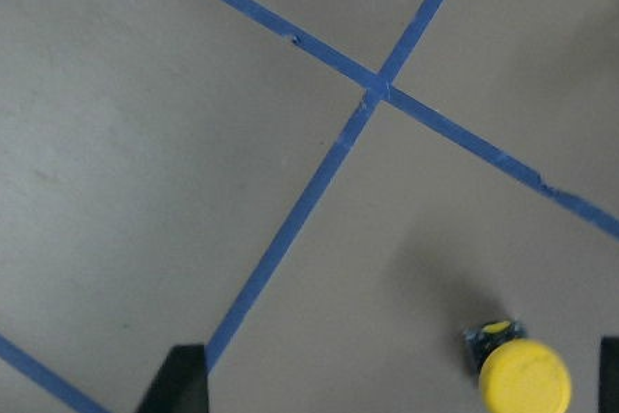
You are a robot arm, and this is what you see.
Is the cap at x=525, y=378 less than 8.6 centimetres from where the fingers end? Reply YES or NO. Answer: NO.
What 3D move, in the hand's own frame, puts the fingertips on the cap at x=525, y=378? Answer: Right 6.3 centimetres, down 6.6 centimetres, forward 11.3 centimetres.
